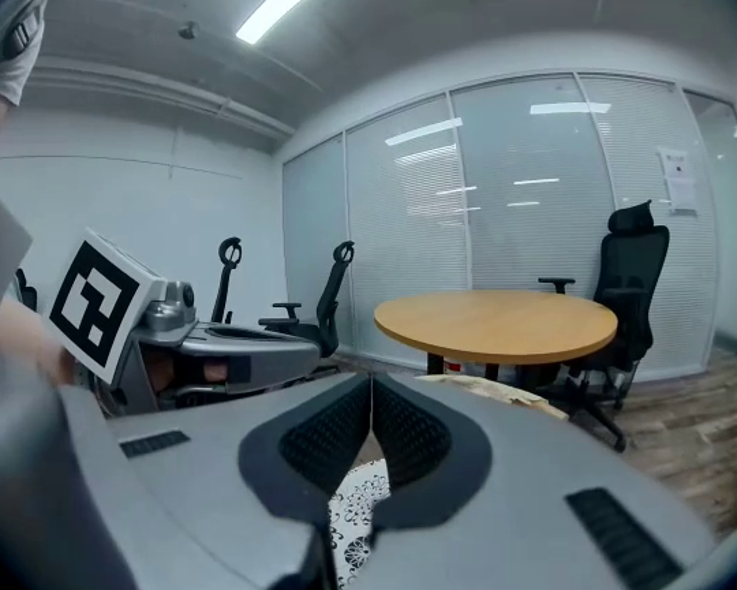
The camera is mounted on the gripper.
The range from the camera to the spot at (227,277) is 933 millimetres.
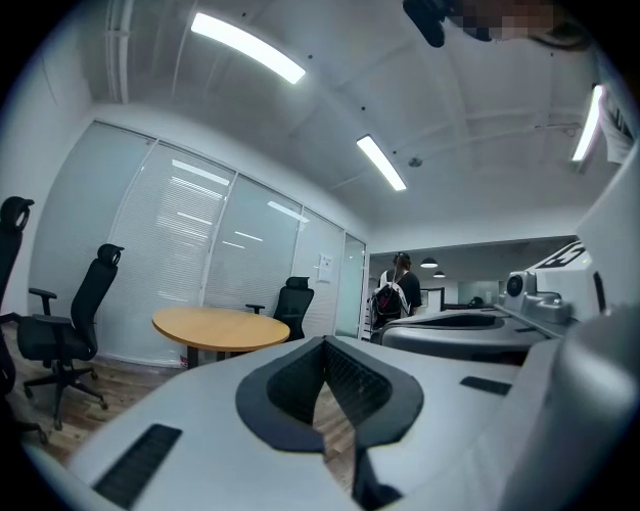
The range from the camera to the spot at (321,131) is 2101 millimetres.
